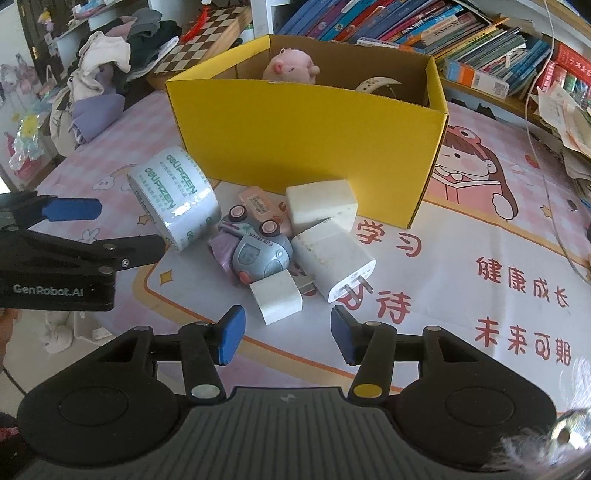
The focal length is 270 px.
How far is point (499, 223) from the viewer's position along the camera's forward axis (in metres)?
0.237

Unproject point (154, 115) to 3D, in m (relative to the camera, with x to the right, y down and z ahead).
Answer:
(-0.243, -0.241, 0.424)

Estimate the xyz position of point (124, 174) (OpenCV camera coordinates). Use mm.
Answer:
(-220, -97, 318)

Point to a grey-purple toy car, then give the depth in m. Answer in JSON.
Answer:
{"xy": [255, 251], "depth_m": 0.186}

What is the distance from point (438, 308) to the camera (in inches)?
7.47

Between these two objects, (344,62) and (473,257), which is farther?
(344,62)

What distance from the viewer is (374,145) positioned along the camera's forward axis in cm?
18.5

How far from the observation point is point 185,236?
0.654 ft

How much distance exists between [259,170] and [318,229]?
0.297 ft

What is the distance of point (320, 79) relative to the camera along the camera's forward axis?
345 mm

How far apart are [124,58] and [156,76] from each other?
3.78 inches

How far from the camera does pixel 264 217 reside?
22.8cm

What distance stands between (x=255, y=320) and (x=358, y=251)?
0.090 metres

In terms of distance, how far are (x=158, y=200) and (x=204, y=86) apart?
0.107 meters

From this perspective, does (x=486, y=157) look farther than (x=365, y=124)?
Yes

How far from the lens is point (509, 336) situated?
0.544 ft

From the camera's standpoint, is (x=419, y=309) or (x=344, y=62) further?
(x=344, y=62)

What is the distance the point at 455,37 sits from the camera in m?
0.374
